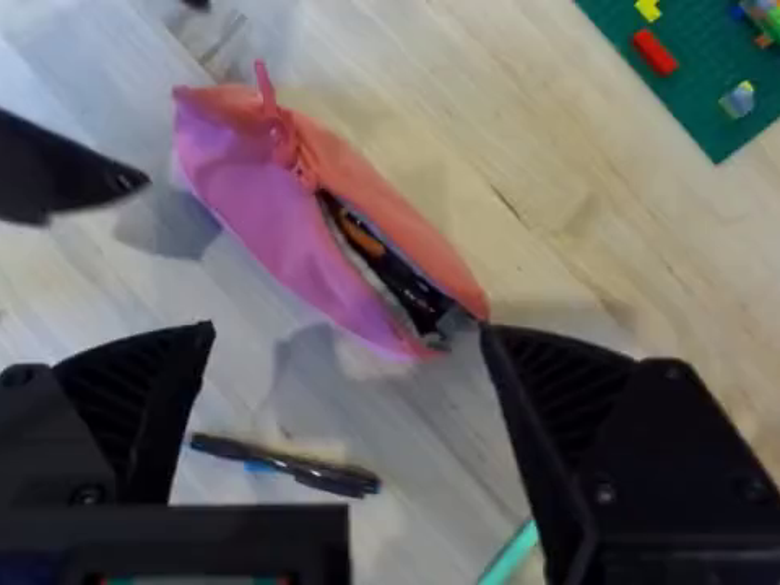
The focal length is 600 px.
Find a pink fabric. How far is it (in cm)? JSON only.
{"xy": [257, 153], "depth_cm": 33.1}
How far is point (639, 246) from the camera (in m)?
0.382
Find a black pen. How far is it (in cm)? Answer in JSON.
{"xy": [346, 480], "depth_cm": 38.5}
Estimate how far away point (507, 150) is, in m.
0.391
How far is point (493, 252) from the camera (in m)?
0.390
